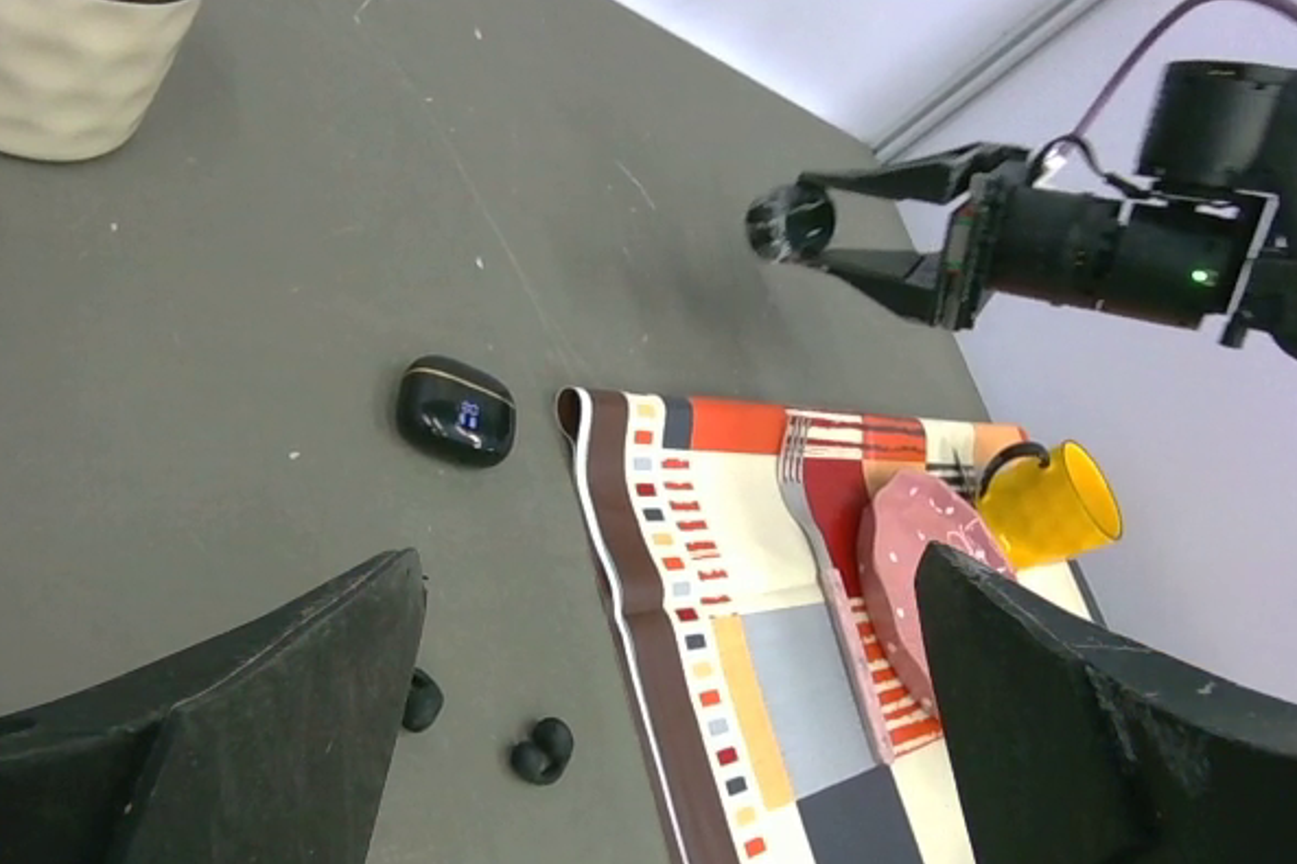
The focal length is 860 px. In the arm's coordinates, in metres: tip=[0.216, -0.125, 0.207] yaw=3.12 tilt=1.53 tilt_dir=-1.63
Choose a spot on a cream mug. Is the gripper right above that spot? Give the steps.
Cream mug: at (57, 33)
Where the gripper would land: (265, 798)
Gap right in the image ≈ -0.144 m
Gap up in the image ≈ 0.184 m
Image right, in the arm's axes = (cos(yaw), sin(yaw)) = (cos(3.12), sin(3.12)) = (-1.000, 0.022)
Image up, in the arm's axes = (-sin(yaw), cos(yaw)) = (-0.022, -1.000)
Move = gap right × image right + gap up × image up = -0.144 × (-1.000, 0.022) + 0.184 × (-0.022, -1.000) = (0.140, -0.187) m
Goal = tip + move = (0.216, -0.125) + (0.140, -0.187) = (0.356, -0.312) m
Distance to move = √(0.140² + (-0.187)²) = 0.234 m
Lined up (within 0.02 m)? 0.234 ≥ 0.02, so no
